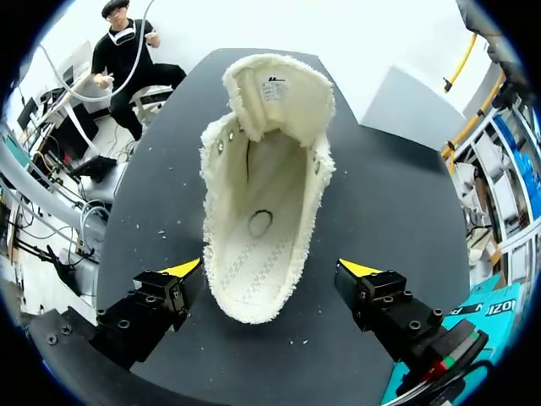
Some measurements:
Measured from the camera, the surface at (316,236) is seven inches away.
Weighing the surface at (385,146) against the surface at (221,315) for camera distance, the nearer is the surface at (221,315).
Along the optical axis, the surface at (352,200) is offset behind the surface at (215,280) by four inches.
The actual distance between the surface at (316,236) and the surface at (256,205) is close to three inches.
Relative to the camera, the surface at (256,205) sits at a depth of seven inches.
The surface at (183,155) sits nine inches from the camera.
